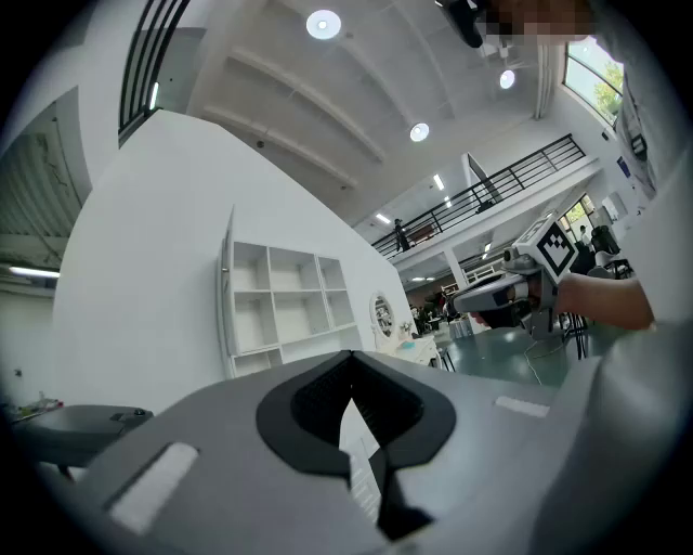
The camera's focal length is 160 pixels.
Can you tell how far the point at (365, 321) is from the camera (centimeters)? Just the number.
182.3
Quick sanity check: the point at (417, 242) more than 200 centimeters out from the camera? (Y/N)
Y.
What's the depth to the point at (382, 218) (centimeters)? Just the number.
603.9
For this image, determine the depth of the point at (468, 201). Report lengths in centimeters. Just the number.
442.8
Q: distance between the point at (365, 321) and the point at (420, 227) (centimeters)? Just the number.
442.0
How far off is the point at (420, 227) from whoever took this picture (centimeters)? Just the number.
501.8
